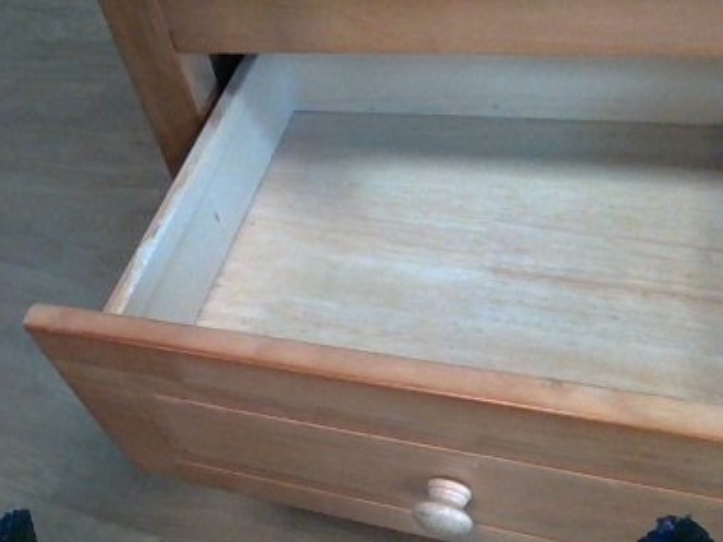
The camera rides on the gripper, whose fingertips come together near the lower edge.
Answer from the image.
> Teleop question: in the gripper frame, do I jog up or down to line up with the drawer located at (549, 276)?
down
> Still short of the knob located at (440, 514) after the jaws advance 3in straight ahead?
yep
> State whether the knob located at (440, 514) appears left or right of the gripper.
right
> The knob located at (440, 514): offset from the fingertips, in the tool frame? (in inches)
right by 2.5, down by 5.3, forward by 6.2
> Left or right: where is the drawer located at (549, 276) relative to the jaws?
right
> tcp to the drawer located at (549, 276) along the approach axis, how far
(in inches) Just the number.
12.1
